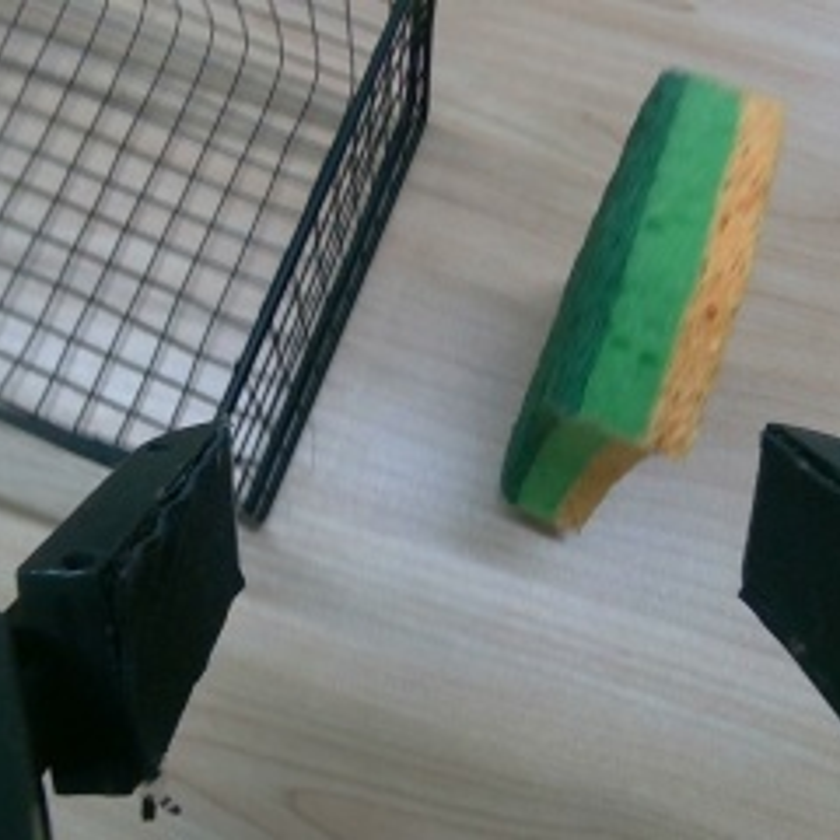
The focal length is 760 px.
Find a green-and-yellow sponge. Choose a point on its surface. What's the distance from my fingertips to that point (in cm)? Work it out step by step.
Where the fingertips would meet: pixel (486, 463), depth: about 11.2 cm
Green-and-yellow sponge: pixel (638, 299), depth: about 12.7 cm
Ahead = object depth - fingertip depth = 12.7 - 11.2 = 1.5 cm
Right of the fingertips: about 2.7 cm
Down from the fingertips: about -2.7 cm
Total distance = sqrt(ahead^2 + right^2 + down^2) = sqrt(1.5^2 + 2.7^2 + (-2.7)^2) = 4.1 cm
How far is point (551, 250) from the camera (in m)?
0.239
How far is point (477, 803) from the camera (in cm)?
19.6
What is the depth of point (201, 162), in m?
0.242
